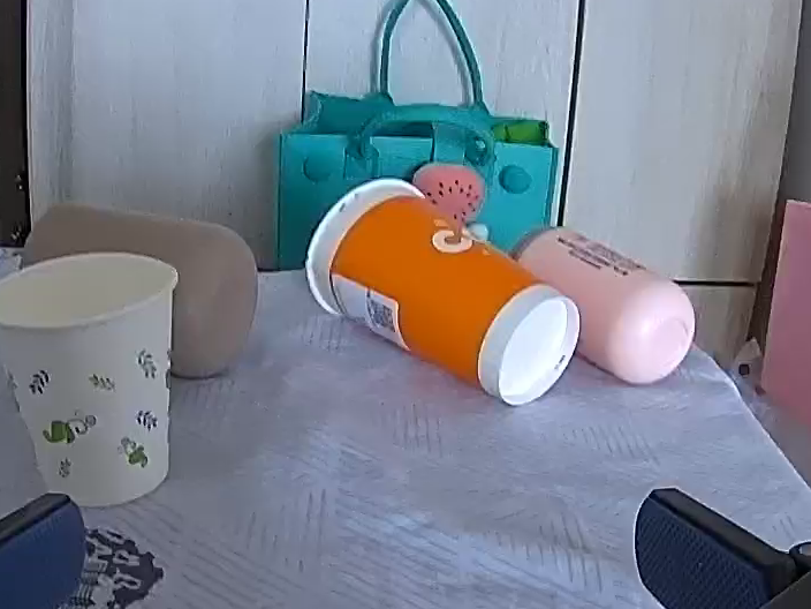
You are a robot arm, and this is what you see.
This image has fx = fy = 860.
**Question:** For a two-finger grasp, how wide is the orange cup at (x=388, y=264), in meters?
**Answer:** 0.066 meters

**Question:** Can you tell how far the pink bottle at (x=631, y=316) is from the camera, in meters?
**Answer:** 0.420 meters

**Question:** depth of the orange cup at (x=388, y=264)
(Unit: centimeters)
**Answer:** 43.3 centimeters

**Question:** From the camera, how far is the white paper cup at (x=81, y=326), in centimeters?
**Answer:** 26.7 centimeters

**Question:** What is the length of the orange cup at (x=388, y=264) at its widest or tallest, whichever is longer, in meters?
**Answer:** 0.149 meters

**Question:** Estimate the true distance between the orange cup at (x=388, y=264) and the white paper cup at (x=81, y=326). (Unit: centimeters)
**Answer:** 19.8 centimeters

